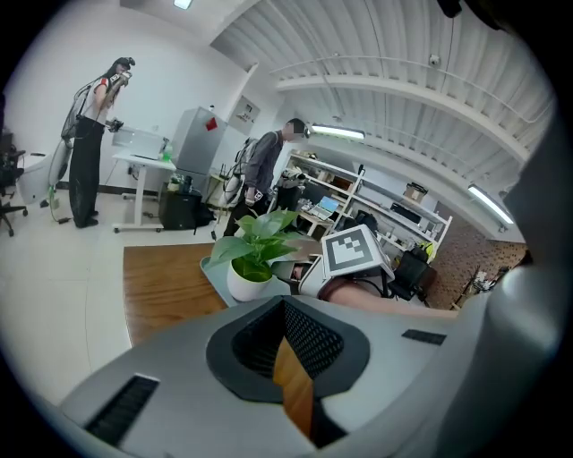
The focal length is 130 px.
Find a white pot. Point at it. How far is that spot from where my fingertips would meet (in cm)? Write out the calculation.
Where the fingertips would meet: pixel (293, 288), depth ≈ 11.0 cm
White pot: pixel (243, 290), depth ≈ 25.2 cm
Forward = object depth - fingertip depth = 25.2 - 11.0 = 14.2 cm
Right of the fingertips ≈ -8.9 cm
Down from the fingertips ≈ 7.6 cm
Total distance = √(forward² + right² + down²) = √(14.2² + (-8.9)² + 7.6²) = 18.4 cm
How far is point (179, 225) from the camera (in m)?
1.437
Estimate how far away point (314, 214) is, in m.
2.342
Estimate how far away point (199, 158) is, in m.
1.579
